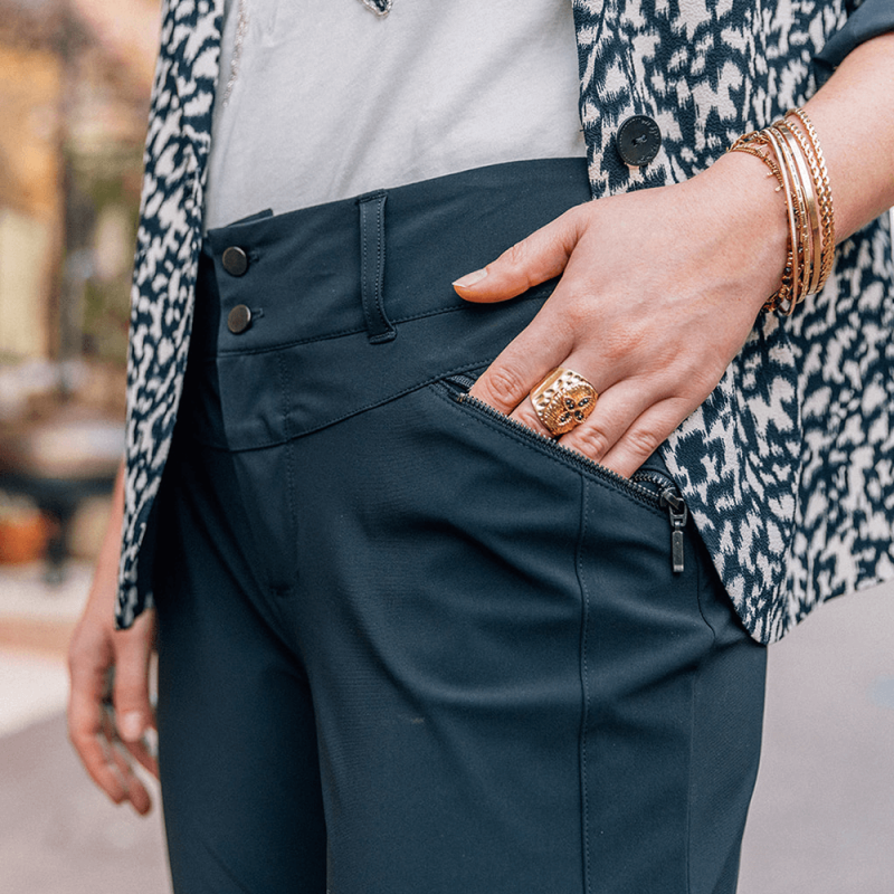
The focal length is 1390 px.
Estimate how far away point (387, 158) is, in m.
0.525
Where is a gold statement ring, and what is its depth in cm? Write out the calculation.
Position in the image: (563, 400)
Endpoints: (543, 424), (582, 377)
Span in the image = √((582 − 543)² + (424 − 377)²) = 61 px
Real span ≈ 2.1 cm
Distance from the camera = focal length × real span ÷ span in the image = 1390 × 2.1 ÷ 61 = 47.9 cm
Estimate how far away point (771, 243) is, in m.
0.487
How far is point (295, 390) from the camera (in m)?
0.528
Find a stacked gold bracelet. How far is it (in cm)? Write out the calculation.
Position in the image: (800, 202)
Endpoints: (787, 113), (809, 294)
Span in the image = √((809 − 787)² + (294 − 113)²) = 182 px
Real span ≈ 6.4 cm
Distance from the camera = focal length × real span ÷ span in the image = 1390 × 6.4 ÷ 182 = 48.9 cm
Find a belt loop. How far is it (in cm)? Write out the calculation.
Position in the image: (373, 266)
Endpoints: (370, 193), (377, 343)
Span in the image = √((377 − 370)² + (343 − 193)²) = 150 px
Real span ≈ 5.4 cm
Distance from the camera = focal length × real span ÷ span in the image = 1390 × 5.4 ÷ 150 = 50.0 cm
